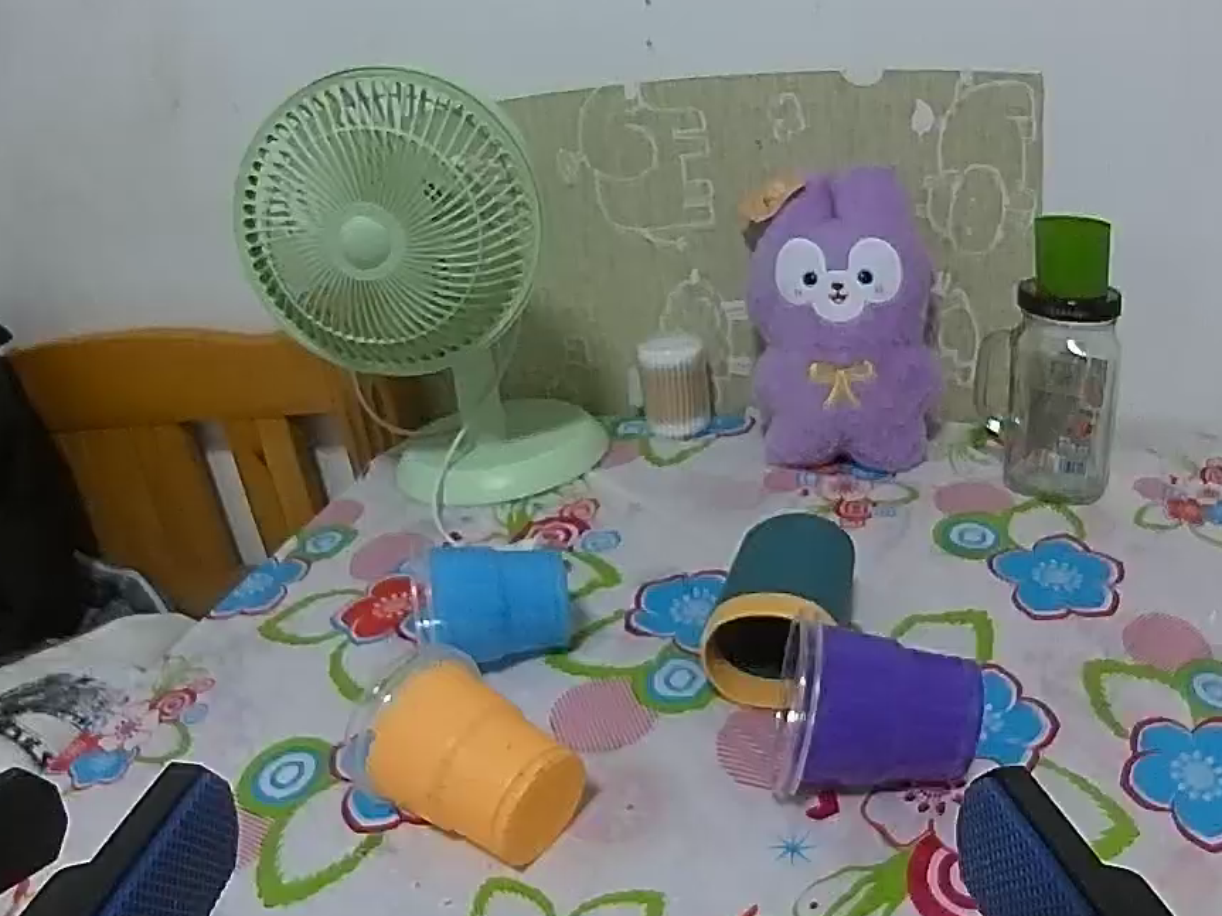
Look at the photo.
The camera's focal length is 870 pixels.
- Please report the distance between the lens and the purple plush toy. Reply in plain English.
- Around 57.9 cm.
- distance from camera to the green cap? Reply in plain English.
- The green cap sits about 46.4 cm away.
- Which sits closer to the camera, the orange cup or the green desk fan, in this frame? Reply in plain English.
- Closer: the orange cup
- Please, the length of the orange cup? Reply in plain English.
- I'd put the orange cup at 9.4 cm.
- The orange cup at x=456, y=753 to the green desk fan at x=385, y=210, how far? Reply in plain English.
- About 34.6 cm apart.
